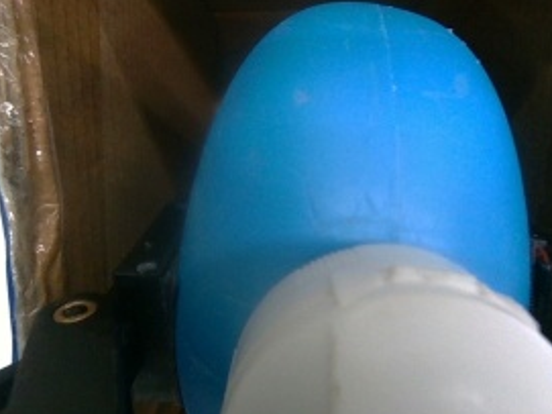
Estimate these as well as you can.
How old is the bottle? I can't tell the bottle's age from the photo.
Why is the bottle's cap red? It isn't red; it's white.
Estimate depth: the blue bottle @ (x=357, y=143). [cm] 7.0
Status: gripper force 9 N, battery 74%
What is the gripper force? The gripper force is 9 N.
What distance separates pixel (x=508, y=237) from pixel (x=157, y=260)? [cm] 6.2
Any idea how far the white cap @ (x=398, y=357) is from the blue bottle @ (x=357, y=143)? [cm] 3.4
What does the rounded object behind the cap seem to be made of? Smooth plastic
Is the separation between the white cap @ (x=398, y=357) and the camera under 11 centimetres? yes
